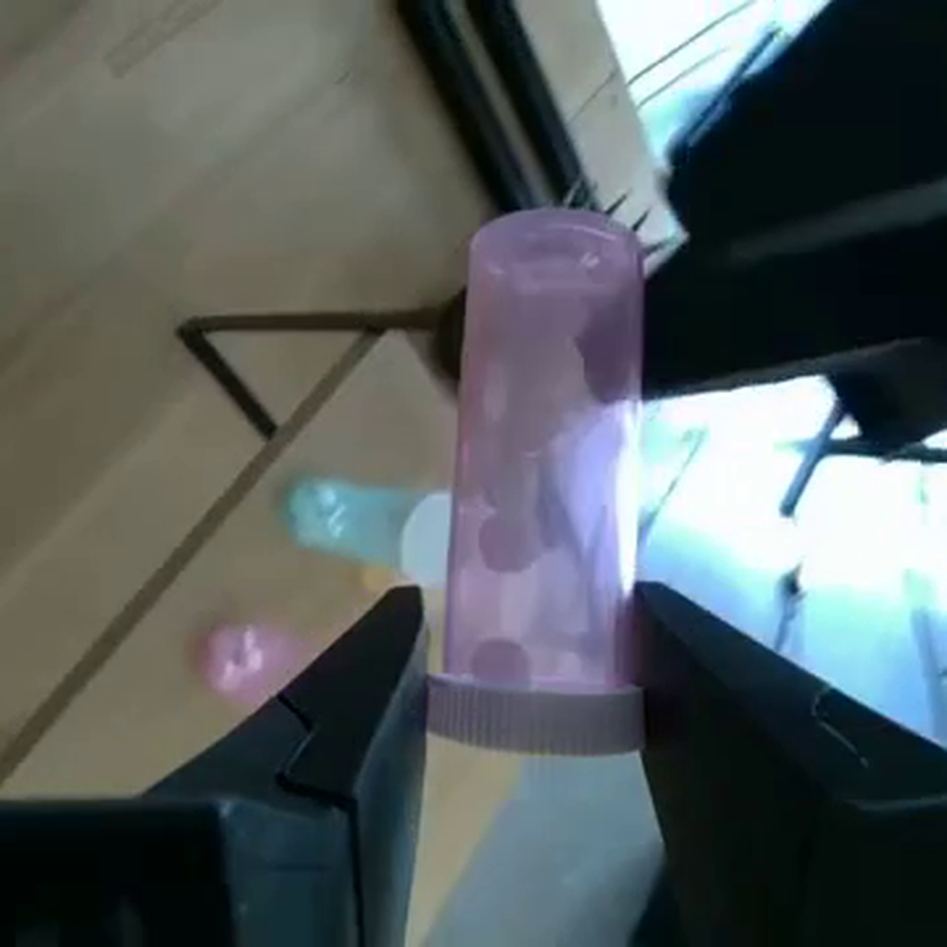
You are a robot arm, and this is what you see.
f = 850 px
From this vantage point, how far off is the pink medicine bottle? Measure in centimetres. Just the number. 11.6
What's the physical length of the pink medicine bottle? Measure in centimetres. Just the number. 7.6
Not the length, the width: how wide is the pink medicine bottle? Measure in centimetres. Just the number. 2.5
